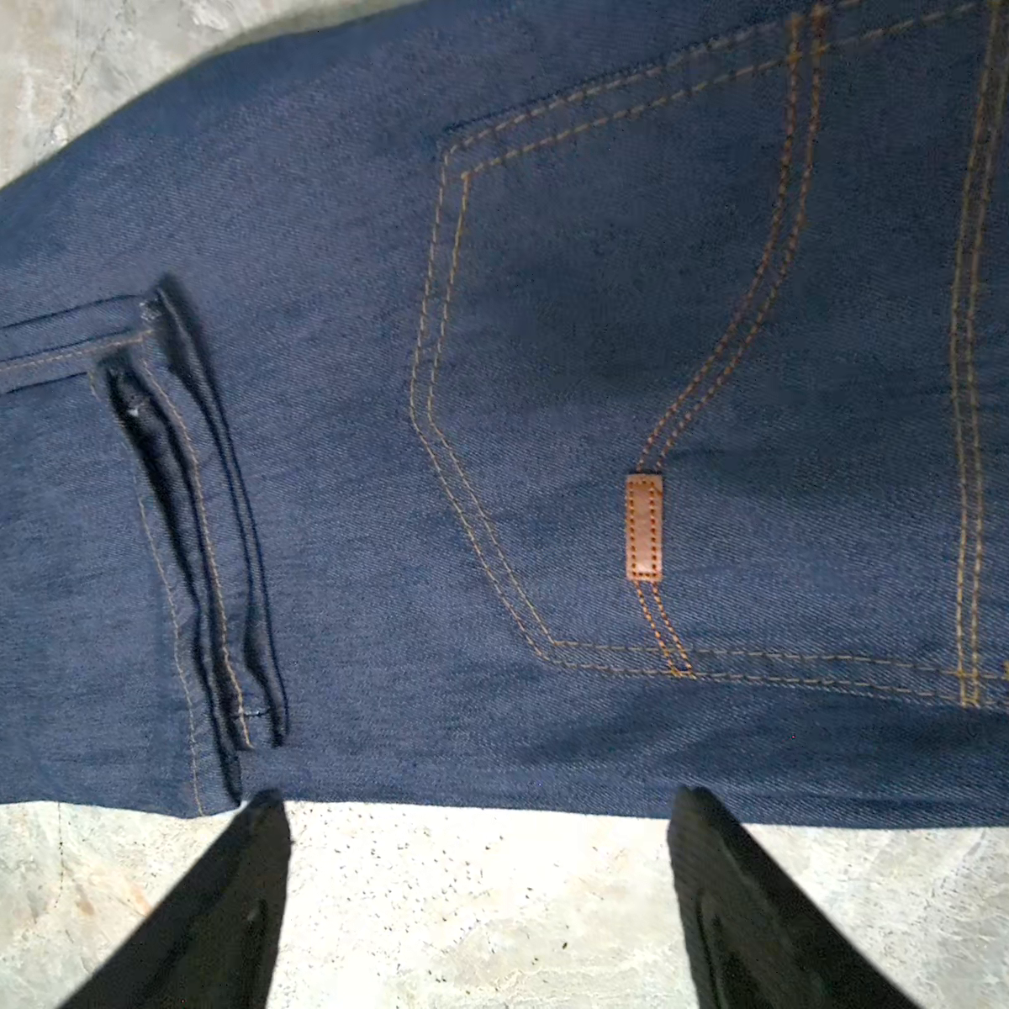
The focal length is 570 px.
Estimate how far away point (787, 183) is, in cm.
14.0
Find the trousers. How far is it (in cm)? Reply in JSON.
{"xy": [559, 404], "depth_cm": 16.5}
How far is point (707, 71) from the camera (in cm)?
14.0
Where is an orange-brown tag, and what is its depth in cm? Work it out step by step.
Pixel: (643, 485)
Edge pixels: (644, 473), (644, 581)
Size in pixels = 581 − 473 = 108 px
Actual size ≈ 3.0 cm
Distance from the camera = focal length × actual size / size in pixels = 570 × 3.0 / 108 = 15.8 cm
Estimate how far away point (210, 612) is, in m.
0.220
